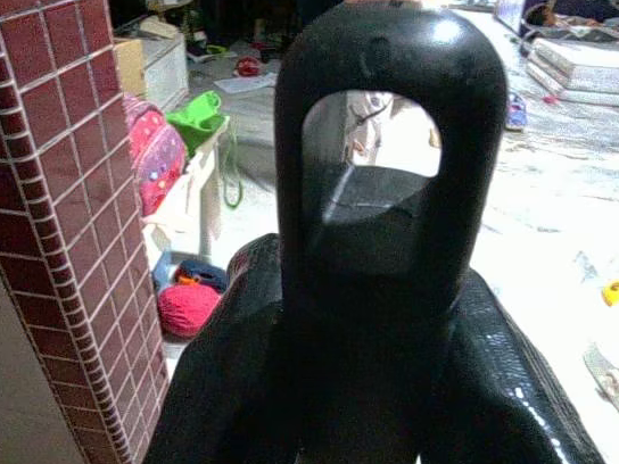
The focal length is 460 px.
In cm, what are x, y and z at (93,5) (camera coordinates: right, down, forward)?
(-19.4, -20.4, 41.3)

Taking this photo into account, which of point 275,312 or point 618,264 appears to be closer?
point 275,312

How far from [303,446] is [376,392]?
0.063 ft

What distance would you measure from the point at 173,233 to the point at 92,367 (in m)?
0.368

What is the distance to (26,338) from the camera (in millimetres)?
505

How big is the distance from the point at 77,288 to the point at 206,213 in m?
0.663

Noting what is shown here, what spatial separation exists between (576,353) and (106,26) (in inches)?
45.06

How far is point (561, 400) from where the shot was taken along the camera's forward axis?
58 mm

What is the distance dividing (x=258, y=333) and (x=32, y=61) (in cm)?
37.5

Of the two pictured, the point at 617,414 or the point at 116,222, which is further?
the point at 617,414

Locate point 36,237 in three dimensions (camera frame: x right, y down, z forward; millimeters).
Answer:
(-236, 4, 399)

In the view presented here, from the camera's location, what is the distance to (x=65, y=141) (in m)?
0.400

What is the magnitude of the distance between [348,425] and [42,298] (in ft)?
1.528

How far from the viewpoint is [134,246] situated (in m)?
0.580

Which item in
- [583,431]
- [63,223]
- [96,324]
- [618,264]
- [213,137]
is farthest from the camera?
[618,264]

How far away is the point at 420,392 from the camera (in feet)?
0.211

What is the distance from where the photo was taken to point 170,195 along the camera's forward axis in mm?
831

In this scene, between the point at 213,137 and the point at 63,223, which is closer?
the point at 63,223

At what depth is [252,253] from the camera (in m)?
0.079

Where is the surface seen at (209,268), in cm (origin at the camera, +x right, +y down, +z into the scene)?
(-24.9, 9.3, 116.2)

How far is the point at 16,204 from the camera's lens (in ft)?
1.245

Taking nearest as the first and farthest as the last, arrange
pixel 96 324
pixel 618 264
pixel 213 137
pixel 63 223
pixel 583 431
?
pixel 583 431
pixel 63 223
pixel 96 324
pixel 213 137
pixel 618 264

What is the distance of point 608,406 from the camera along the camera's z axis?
98.7cm
